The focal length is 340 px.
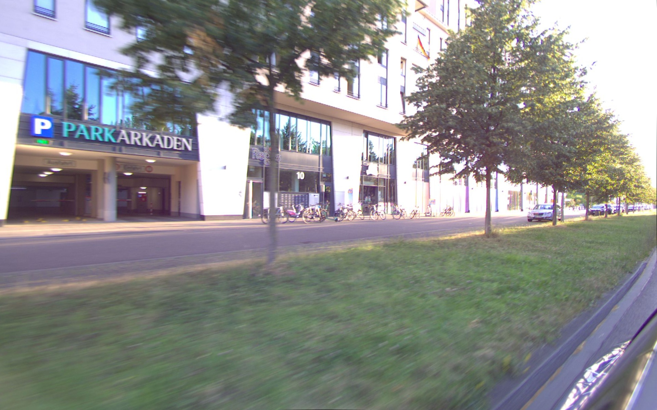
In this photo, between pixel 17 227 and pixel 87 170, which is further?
pixel 87 170

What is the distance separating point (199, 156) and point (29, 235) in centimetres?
883

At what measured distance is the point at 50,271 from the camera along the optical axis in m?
6.36

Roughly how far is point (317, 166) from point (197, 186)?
331 inches

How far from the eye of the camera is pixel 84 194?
77.2ft

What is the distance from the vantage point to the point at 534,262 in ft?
24.3

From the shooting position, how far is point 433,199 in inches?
1193

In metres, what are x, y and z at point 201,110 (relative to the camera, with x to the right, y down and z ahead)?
(-1.49, -1.07, 4.15)

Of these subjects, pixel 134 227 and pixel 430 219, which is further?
pixel 430 219

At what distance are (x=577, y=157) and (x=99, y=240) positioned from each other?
70.3ft

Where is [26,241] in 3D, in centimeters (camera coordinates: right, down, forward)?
(-865, 112, 988)

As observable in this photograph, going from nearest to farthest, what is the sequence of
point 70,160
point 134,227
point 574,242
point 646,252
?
point 646,252 < point 574,242 < point 134,227 < point 70,160

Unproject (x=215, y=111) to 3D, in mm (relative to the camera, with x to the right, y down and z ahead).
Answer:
(-1473, -1166, 4593)

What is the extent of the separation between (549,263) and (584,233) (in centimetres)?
1084

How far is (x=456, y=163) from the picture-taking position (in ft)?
40.6

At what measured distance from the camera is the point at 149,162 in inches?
812

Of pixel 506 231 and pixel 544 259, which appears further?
pixel 506 231

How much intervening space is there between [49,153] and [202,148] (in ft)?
23.7

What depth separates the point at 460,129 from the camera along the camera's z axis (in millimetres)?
11337

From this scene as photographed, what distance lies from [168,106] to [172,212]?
19.8 meters

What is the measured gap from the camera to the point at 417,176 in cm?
3372

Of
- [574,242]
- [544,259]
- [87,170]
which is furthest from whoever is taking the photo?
[87,170]

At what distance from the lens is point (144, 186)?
30570mm
